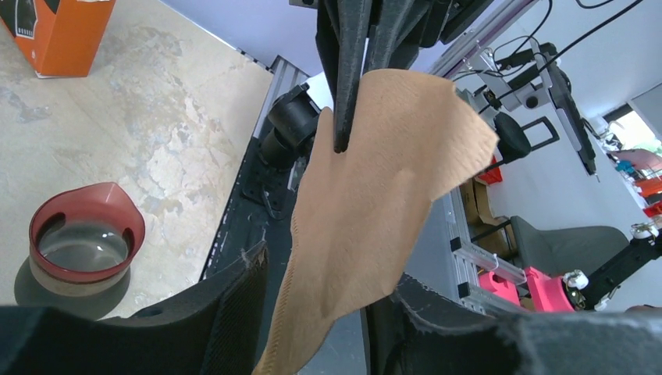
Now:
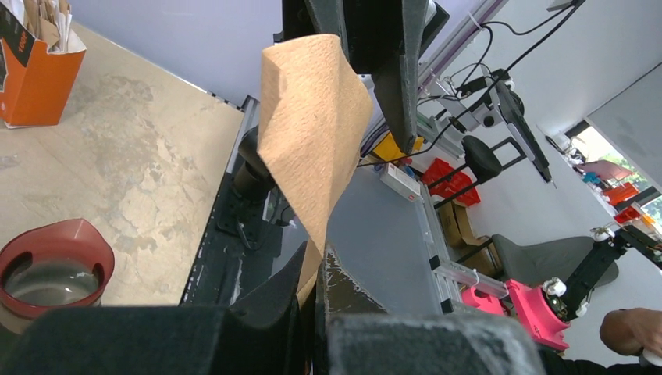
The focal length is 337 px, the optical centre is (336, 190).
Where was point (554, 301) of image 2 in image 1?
[573, 294]
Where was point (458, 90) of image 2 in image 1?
[498, 63]
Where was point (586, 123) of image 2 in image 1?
[629, 107]
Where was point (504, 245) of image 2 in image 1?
[522, 228]
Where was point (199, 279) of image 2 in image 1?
[223, 245]
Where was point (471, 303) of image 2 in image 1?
[487, 288]
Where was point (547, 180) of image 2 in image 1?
[590, 173]
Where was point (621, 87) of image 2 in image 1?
out of view
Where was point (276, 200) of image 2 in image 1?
[302, 170]
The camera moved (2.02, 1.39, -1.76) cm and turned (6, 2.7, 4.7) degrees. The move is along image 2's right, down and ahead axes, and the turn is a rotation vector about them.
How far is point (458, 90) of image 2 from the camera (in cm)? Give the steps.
Same point in image 1: (498, 63)
Lens distortion: small
Corrected for the turn = (498, 63) rotated by (-6, -2.7, -4.7) degrees = (465, 93)
Parallax in x = 465 - 458 = 7 px, too small to triangulate
Estimated depth ≈ 80.2 cm
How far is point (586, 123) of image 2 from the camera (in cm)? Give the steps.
Same point in image 1: (629, 107)
Lens distortion: small
Corrected for the turn = (629, 107) rotated by (-6, -2.7, -4.7) degrees = (590, 124)
Parallax in x = 590 - 586 = 4 px, too small to triangulate
Estimated depth ≈ 267.7 cm
